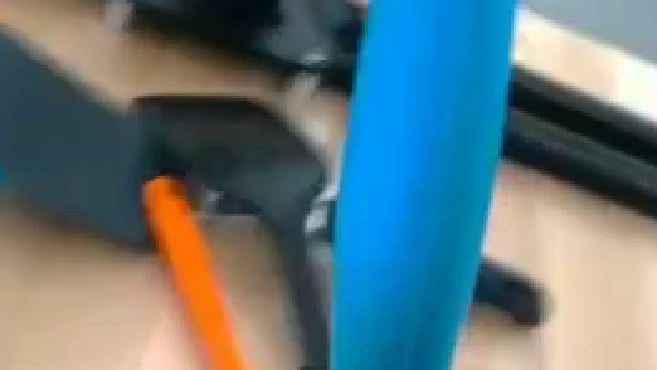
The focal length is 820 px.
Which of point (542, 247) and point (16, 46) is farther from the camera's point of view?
point (542, 247)

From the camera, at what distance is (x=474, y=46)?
0.063 metres

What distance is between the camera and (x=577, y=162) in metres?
0.473

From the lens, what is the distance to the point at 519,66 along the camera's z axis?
0.523 metres

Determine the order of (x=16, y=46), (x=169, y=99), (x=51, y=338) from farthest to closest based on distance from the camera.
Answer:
(x=169, y=99)
(x=16, y=46)
(x=51, y=338)

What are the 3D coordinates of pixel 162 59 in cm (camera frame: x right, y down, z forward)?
(-8.7, -6.5, 43.2)

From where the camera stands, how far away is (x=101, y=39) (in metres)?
0.427

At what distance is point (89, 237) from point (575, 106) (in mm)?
310

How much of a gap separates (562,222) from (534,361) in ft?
0.344

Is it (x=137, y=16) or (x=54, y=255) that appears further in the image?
(x=137, y=16)

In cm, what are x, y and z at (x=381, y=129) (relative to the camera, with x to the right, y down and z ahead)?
(0.4, -0.4, 6.7)

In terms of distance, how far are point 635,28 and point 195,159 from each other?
106.07 inches

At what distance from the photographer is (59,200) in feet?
1.032

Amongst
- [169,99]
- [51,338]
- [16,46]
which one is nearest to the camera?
[51,338]

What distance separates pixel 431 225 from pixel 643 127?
1.619ft

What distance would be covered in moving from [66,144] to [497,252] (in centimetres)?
21.5

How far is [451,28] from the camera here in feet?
0.207

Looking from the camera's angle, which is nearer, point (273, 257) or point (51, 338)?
point (51, 338)

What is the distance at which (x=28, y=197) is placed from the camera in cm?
31.0

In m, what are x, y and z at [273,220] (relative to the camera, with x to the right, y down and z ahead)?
(-0.024, 0.015, 0.345)

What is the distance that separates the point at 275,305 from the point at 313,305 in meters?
0.018

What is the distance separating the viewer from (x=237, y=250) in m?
0.352

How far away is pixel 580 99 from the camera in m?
0.517
